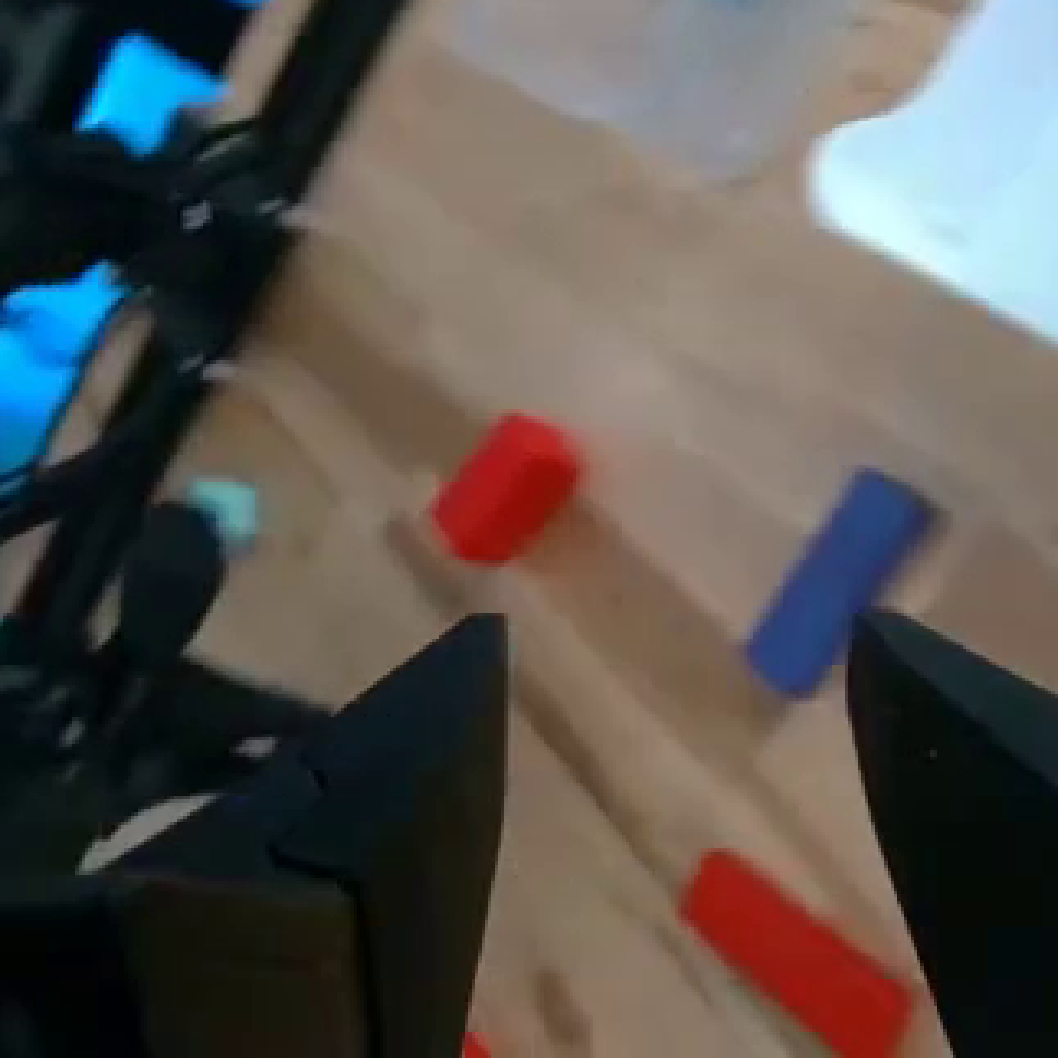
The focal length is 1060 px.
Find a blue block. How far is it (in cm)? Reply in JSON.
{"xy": [879, 522], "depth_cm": 33.3}
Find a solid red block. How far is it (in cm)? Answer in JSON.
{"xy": [509, 489], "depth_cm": 42.7}
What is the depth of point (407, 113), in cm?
59.0
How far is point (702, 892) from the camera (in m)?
0.342
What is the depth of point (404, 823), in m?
0.067
